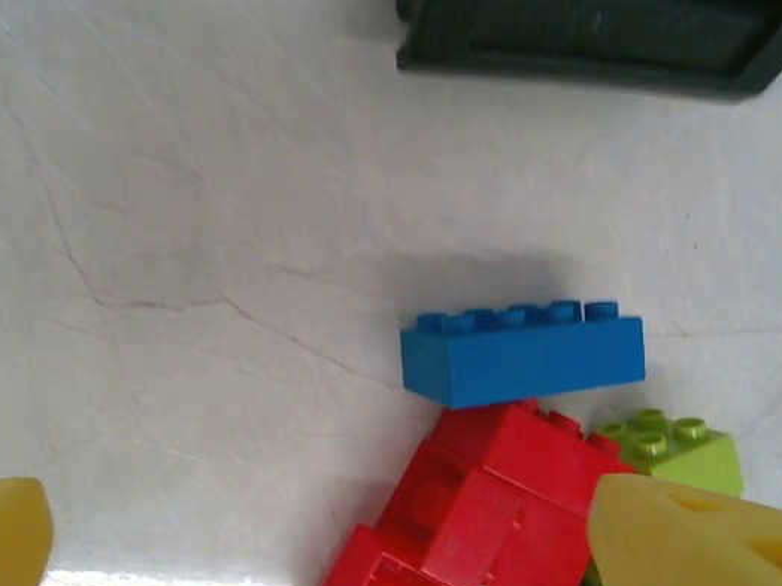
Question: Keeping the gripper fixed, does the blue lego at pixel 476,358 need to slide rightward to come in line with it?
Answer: no

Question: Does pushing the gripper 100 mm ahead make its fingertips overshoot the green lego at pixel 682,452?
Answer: yes

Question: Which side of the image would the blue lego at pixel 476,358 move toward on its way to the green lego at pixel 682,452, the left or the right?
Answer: right

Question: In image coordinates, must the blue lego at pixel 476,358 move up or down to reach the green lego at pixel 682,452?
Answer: down

